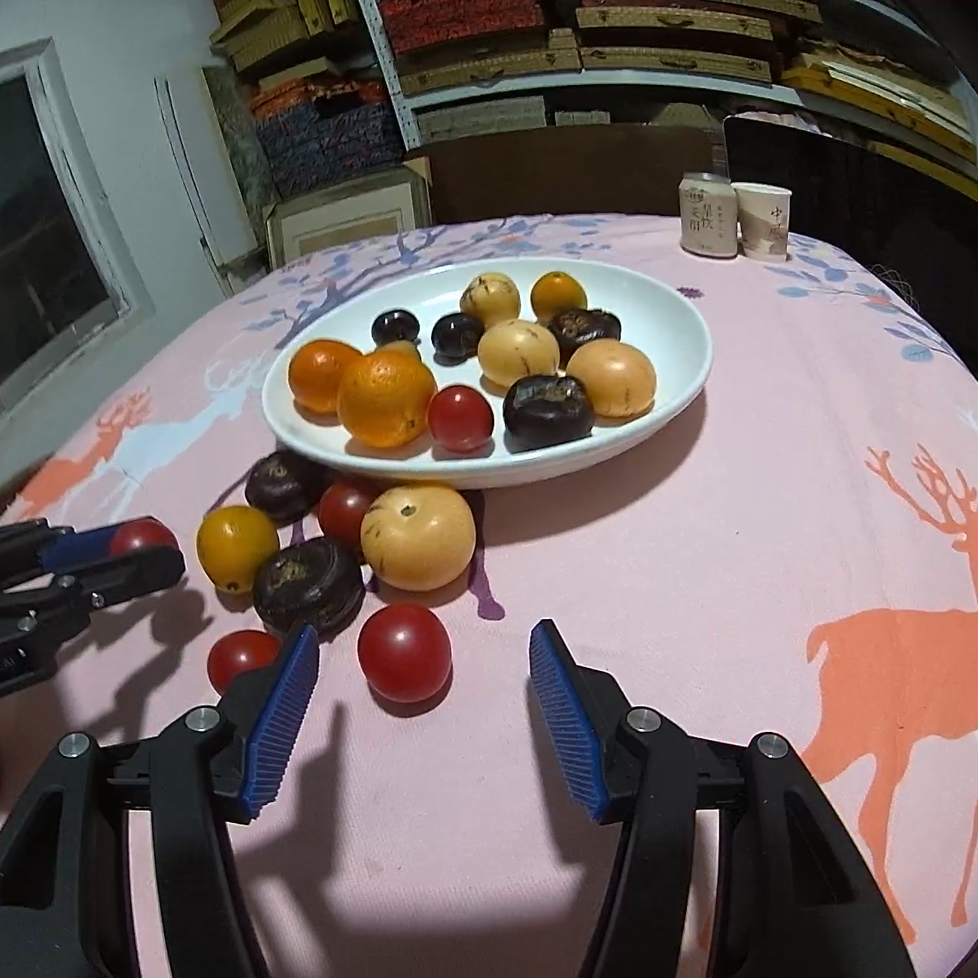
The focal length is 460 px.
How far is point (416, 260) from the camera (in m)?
0.50
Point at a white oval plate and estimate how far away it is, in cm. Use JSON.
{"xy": [663, 324], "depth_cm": 23.4}
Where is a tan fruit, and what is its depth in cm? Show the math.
Pixel: (416, 531)
Edge pixels: (361, 538), (475, 538)
Span in the image = 475 − 361 = 114 px
Physical span ≈ 4.0 cm
Depth = focal length × physical span ÷ span in the image = 460 × 4.0 ÷ 114 = 16.1 cm
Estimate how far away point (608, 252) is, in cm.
40.2
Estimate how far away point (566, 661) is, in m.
0.10
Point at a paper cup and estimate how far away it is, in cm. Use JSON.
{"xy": [763, 205], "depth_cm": 29.7}
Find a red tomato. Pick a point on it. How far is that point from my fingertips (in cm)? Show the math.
Where the fingertips would meet: at (430, 640), depth ≈ 12.9 cm
Red tomato: at (404, 650), depth ≈ 13.2 cm
Ahead = object depth − fingertip depth = 13.2 − 12.9 = 0.3 cm
Right of the fingertips ≈ -0.8 cm
Down from the fingertips ≈ 0.4 cm
Total distance = √(ahead² + right² + down²) = √(0.3² + (-0.8)² + 0.4²) = 0.9 cm
